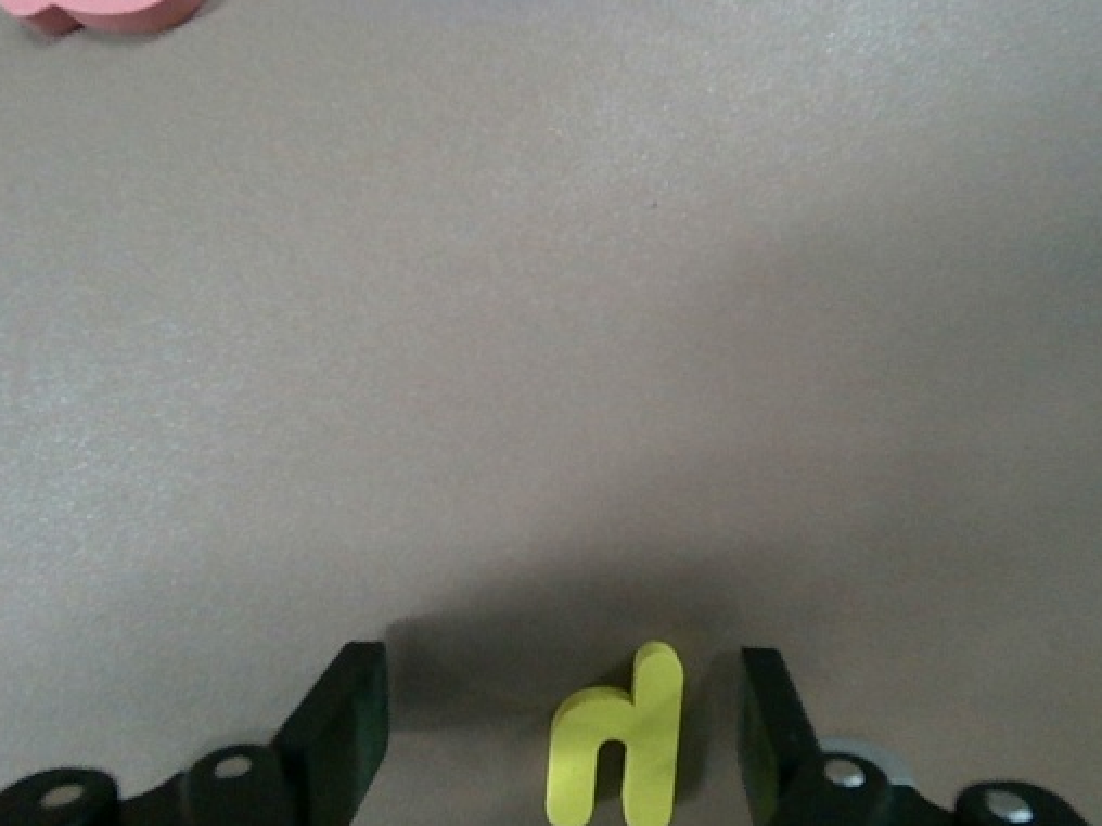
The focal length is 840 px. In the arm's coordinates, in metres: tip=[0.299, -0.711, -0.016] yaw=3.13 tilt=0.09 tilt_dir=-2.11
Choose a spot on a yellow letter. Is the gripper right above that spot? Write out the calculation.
Yellow letter: at (595, 716)
Spot straight below the gripper: (561, 706)
Error right in the picture: about 0.007 m
Error up in the picture: about 0.005 m
Picture right, in the arm's axes = (cos(yaw), sin(yaw)) = (cos(3.13), sin(3.13)) = (-1.000, 0.012)
Picture up, in the arm's axes = (-sin(yaw), cos(yaw)) = (-0.012, -1.000)
Move = error right * picture right + error up * picture up = 0.007 * (-1.000, 0.012) + 0.005 * (-0.012, -1.000) = (-0.007, -0.005) m
New position = tip + move = (0.299, -0.711) + (-0.007, -0.005) = (0.292, -0.716) m
Distance to move = sqrt((-0.007)^2 + (-0.005)^2) = 0.009 m
Lined up (within 0.02 m)? 0.009 < 0.02, so yes
